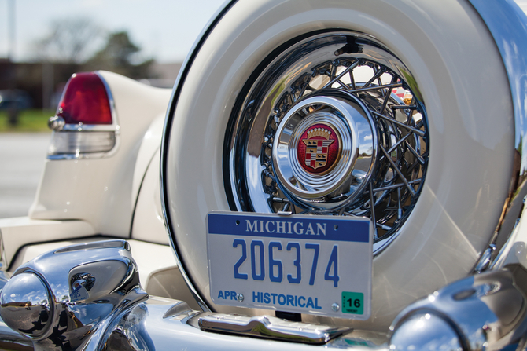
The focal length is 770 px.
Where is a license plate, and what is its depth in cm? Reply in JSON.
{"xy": [290, 262], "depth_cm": 121.8}
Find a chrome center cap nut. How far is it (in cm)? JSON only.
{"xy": [324, 151], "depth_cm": 129.5}
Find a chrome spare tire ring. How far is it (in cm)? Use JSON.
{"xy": [329, 133], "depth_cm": 129.8}
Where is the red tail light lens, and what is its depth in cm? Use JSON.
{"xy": [85, 100], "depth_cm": 182.7}
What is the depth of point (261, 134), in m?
1.452
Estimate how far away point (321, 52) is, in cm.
139.9
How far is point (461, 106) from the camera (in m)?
1.130
